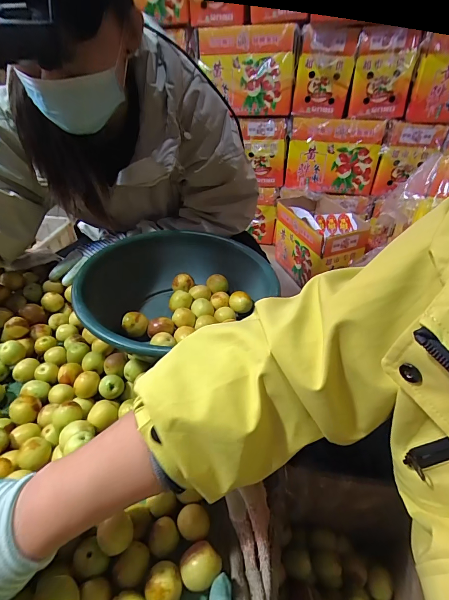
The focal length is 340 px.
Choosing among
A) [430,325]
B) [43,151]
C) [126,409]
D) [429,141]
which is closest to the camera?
[430,325]

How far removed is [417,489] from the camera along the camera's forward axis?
0.781 feet

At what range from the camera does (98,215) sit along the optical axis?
61.8cm

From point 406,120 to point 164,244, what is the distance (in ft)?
3.487

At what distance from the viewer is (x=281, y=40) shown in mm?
1052

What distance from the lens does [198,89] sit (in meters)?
0.561

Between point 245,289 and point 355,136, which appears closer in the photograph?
point 245,289

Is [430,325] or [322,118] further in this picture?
[322,118]

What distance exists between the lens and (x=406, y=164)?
47.83 inches

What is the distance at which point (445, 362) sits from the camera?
0.160m

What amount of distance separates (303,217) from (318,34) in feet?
1.813

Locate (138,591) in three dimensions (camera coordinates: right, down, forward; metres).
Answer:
(-0.076, 0.258, 0.298)

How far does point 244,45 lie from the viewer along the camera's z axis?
1.047 meters

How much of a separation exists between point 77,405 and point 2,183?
0.380 metres

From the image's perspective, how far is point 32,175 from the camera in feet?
1.853

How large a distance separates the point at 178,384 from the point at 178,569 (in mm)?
178

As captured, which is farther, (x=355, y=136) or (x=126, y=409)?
(x=355, y=136)

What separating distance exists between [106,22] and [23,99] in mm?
186

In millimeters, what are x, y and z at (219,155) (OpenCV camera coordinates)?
(-9, -249, 580)

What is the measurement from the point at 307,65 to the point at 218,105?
2.422ft

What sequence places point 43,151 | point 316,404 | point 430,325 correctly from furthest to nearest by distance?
point 43,151 > point 316,404 > point 430,325

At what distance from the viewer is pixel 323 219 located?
1389 mm

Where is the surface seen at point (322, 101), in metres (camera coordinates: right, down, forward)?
(0.344, -0.692, 1.177)
